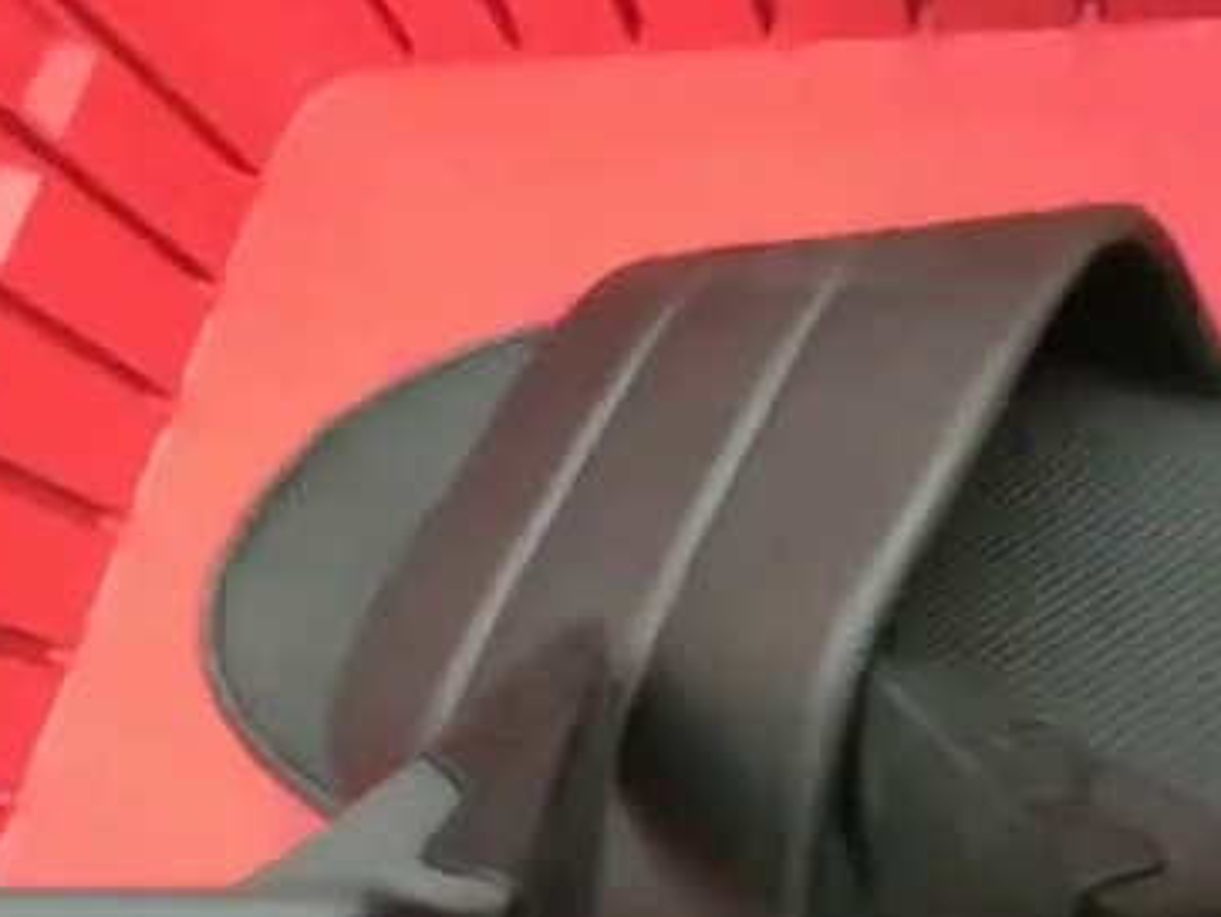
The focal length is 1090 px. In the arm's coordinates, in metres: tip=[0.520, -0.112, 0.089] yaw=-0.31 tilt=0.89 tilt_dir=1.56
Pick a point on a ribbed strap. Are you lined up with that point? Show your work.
Ribbed strap: pixel (824, 504)
Going straight down, the gripper lands at: (711, 656)
Gap right in the picture ≈ 0.012 m
Gap up in the picture ≈ 0.013 m
Picture right, in the arm's axes = (cos(yaw), sin(yaw)) = (cos(-0.31), sin(-0.31)) = (0.952, -0.305)
Picture up, in the arm's axes = (-sin(yaw), cos(yaw)) = (0.305, 0.952)
Move = gap right · picture right + gap up · picture up = 0.012 · (0.952, -0.305) + 0.013 · (0.305, 0.952) = (0.015, 0.009) m
Goal = tip + move = (0.520, -0.112) + (0.015, 0.009) = (0.535, -0.103) m
Distance to move = √(0.015² + 0.009²) = 0.017 m
Lined up (within 0.02 m)? 0.017 < 0.02, so yes
